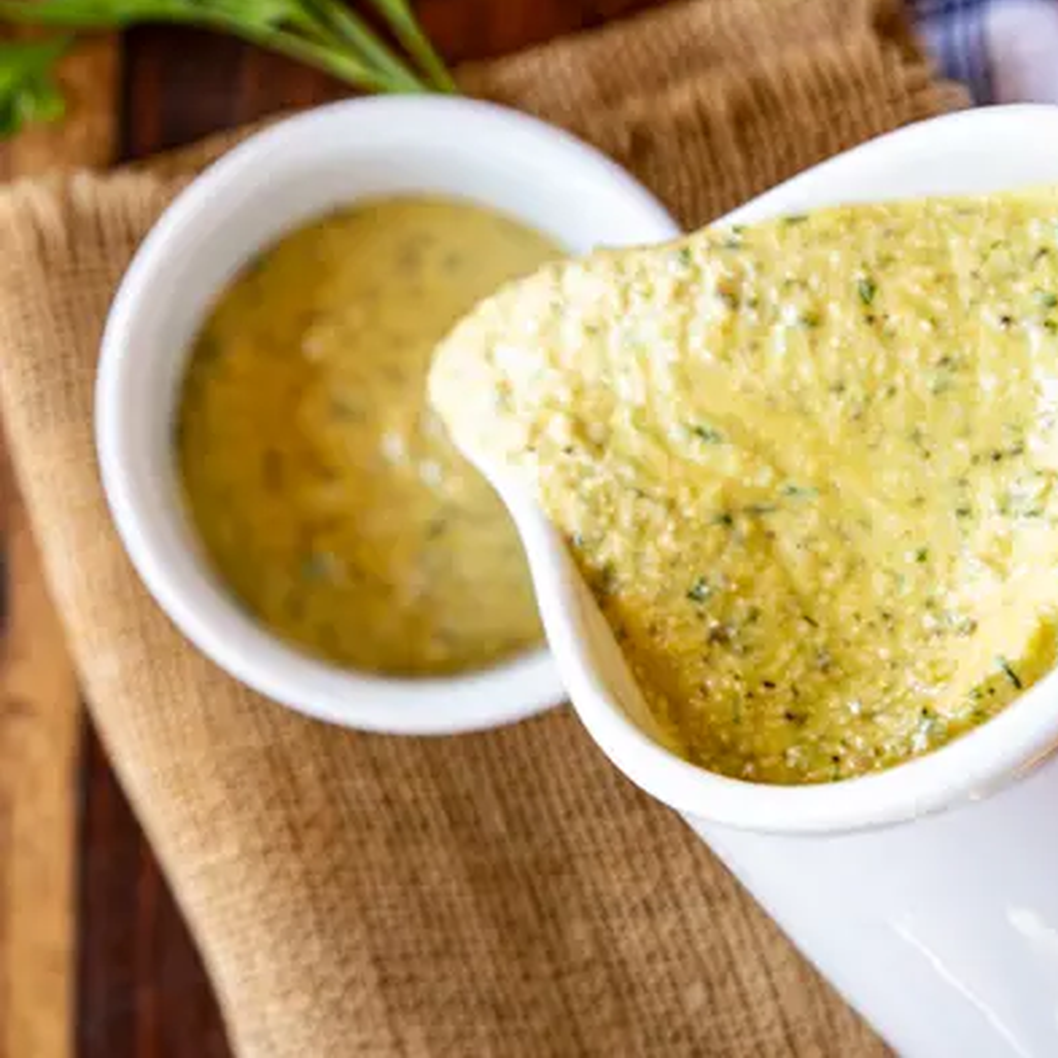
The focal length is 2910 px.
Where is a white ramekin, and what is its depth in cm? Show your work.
Location: (208, 265)
Edges: (230, 668), (407, 98)
Apparent span = sqrt((407 - 230)^2 + (668 - 98)^2) = 597 px
True span: about 8.6 cm
Distance = focal length * true span / apparent span = 2910 * 8.6 / 597 = 41.9 cm
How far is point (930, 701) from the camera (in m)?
0.323
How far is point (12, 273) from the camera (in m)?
0.433
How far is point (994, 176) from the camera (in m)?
0.332
